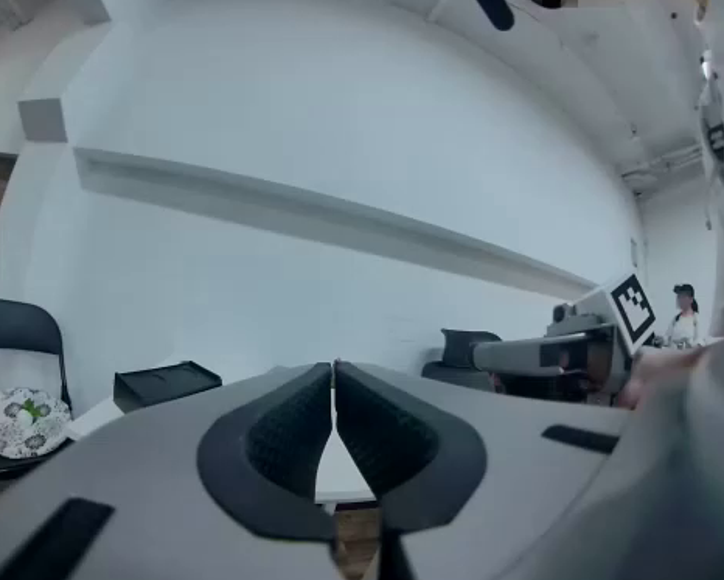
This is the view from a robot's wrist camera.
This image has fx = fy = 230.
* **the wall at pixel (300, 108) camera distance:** 75cm
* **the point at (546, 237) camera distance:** 124cm
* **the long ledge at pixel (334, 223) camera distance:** 97cm
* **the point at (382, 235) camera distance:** 105cm
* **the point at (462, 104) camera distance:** 102cm
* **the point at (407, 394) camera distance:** 8cm
